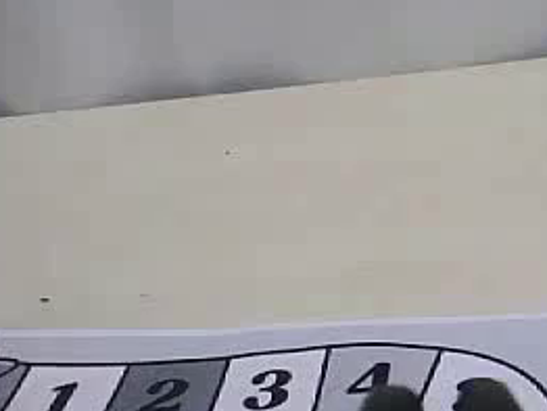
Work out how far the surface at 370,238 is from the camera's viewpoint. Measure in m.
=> I'd estimate 0.523 m.
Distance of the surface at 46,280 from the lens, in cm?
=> I'd say 54.2 cm.
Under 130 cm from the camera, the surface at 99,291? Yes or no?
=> yes
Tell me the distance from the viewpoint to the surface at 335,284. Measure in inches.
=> I'd say 19.4 in.
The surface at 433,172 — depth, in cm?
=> 57.3 cm, roughly.
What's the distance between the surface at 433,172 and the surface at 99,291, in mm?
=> approx 191 mm
